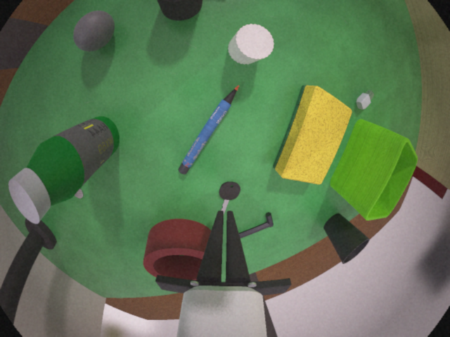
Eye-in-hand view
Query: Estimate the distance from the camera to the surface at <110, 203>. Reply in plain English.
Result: The depth of the surface at <110, 203> is 174 mm.
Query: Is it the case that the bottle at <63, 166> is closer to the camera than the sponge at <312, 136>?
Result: yes
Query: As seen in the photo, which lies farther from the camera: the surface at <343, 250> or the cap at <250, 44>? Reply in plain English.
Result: Looking at the surface at <343, 250> and the cap at <250, 44>, the one further back is the surface at <343, 250>.
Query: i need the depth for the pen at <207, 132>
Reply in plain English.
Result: The photo places the pen at <207, 132> at a depth of 148 mm.
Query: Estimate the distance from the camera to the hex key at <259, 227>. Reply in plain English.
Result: From the lens, the hex key at <259, 227> is about 229 mm away.
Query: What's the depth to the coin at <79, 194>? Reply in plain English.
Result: The distance between the lens and the coin at <79, 194> is 158 mm.
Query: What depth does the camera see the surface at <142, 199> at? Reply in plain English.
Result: The distance between the camera and the surface at <142, 199> comes out to 180 mm.
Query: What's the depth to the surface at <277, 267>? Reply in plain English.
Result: The camera sees the surface at <277, 267> at a depth of 2165 mm.
